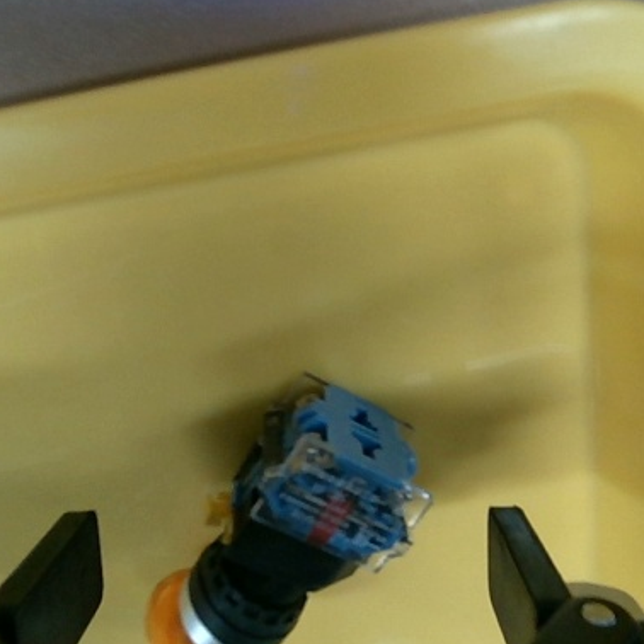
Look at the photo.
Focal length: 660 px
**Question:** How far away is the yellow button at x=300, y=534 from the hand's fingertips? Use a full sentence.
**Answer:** The separation between the fingertips and the yellow button at x=300, y=534 measures 0.9 in.

